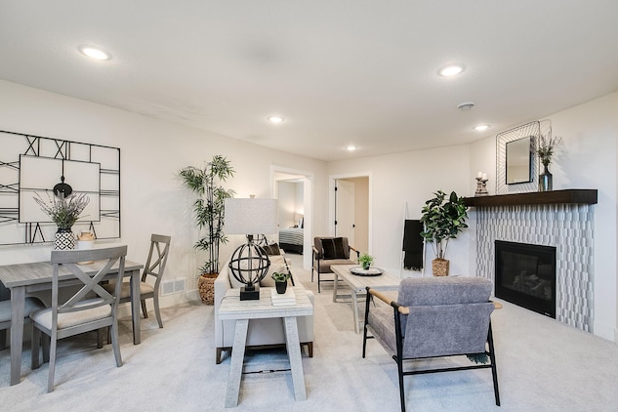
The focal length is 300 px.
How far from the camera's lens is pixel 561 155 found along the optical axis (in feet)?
11.6

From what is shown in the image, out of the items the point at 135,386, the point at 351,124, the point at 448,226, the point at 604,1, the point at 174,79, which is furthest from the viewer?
the point at 448,226

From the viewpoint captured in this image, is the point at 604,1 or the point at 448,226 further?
the point at 448,226

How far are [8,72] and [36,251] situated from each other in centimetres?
160

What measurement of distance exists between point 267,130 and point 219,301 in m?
2.57

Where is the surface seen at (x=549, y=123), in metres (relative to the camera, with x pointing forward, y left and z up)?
(3.67, -2.89, 0.99)

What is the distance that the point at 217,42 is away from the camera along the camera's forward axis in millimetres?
2097

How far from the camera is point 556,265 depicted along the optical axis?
11.7 feet

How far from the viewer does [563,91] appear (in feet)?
9.58

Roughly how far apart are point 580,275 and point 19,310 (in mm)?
5149

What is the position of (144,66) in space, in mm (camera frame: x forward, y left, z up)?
(2453, 1335, 1125)

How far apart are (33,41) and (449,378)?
3854 millimetres

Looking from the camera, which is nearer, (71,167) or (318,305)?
(71,167)

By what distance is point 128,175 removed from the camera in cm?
357

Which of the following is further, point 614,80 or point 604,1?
point 614,80

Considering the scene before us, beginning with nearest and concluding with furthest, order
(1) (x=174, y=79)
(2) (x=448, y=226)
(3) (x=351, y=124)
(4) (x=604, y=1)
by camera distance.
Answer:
(4) (x=604, y=1), (1) (x=174, y=79), (3) (x=351, y=124), (2) (x=448, y=226)

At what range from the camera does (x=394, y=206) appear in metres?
5.90

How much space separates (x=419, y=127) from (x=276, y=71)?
2.40 m

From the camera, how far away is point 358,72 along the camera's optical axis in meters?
2.53

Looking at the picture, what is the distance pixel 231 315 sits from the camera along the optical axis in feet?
6.54

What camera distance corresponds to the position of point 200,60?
2.34m

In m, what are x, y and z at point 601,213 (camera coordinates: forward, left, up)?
(3.12, -2.99, -0.07)

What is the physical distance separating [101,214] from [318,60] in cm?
282
